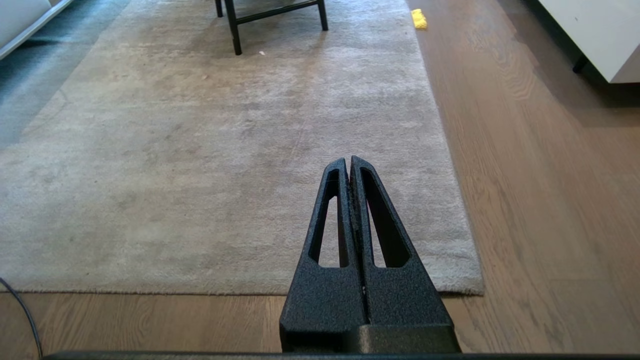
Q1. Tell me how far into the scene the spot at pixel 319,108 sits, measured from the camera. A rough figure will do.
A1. About 1099 mm.

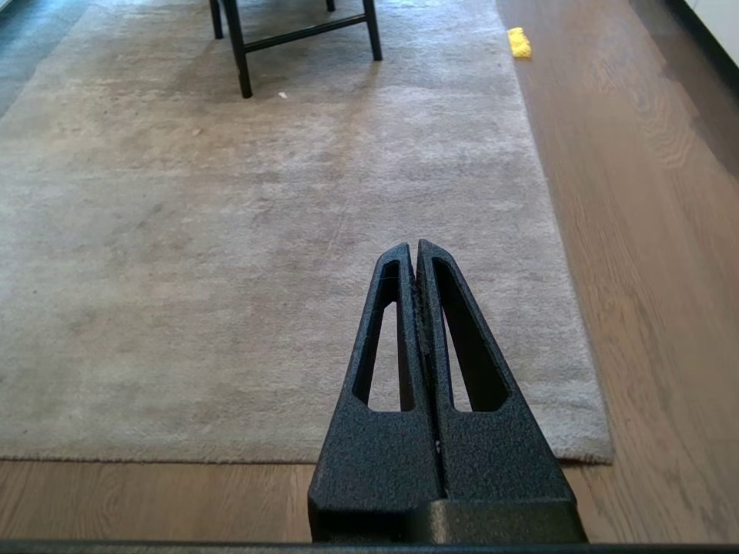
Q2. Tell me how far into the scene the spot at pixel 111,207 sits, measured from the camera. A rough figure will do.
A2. About 1130 mm.

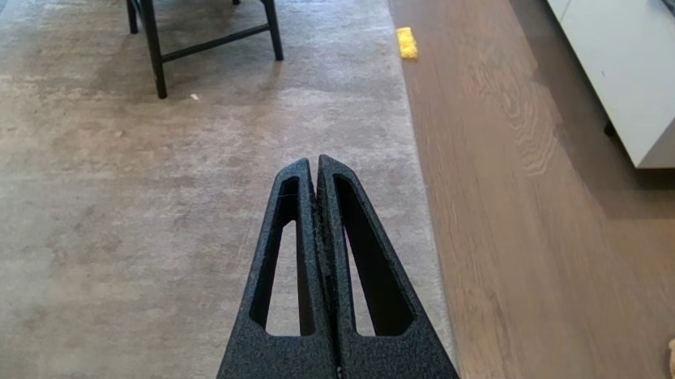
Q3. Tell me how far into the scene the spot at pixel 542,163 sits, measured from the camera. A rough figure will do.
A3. About 1480 mm.

